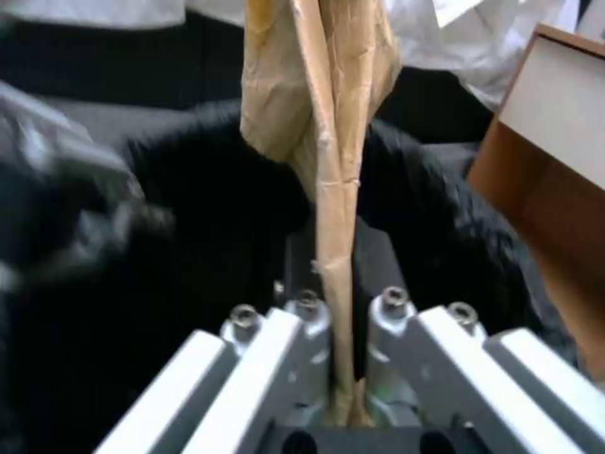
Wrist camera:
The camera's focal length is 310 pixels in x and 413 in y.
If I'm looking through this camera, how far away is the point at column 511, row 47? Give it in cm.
Maybe 73.6 cm.
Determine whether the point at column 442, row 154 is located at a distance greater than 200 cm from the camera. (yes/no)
No.
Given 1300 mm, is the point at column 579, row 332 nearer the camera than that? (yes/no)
Yes.
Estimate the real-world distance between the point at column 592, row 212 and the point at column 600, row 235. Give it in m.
Just about 0.048 m.
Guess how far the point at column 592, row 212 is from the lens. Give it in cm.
Estimated at 81.6 cm.
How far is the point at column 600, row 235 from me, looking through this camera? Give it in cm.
80.2 cm.
